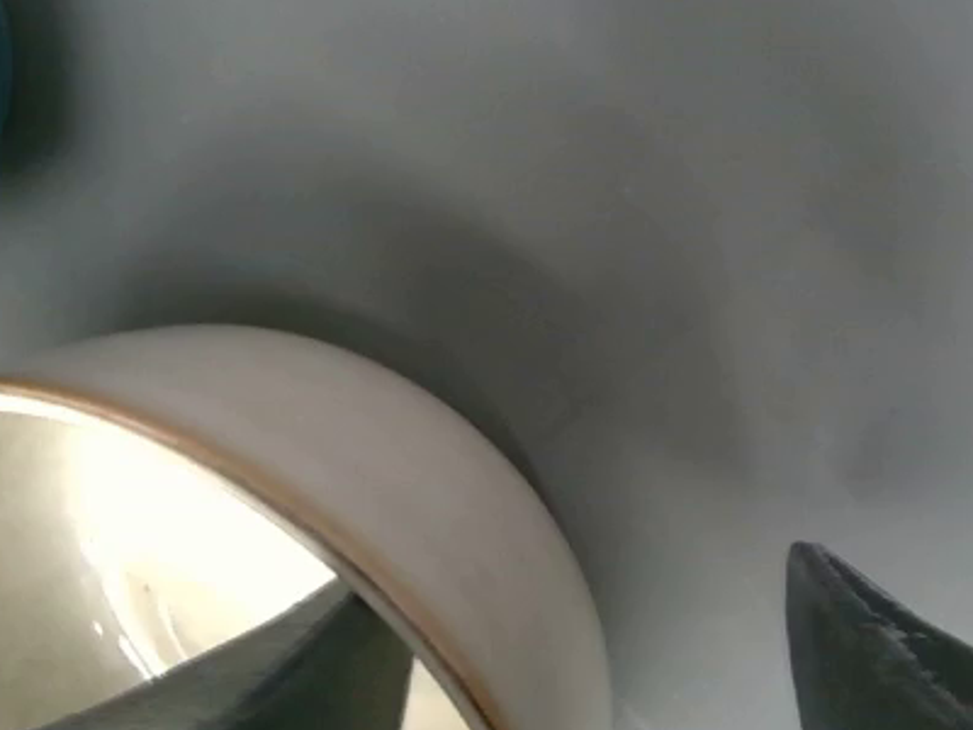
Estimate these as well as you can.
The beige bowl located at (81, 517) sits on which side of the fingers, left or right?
Left
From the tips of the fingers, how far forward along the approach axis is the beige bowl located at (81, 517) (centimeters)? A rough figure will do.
About 3cm
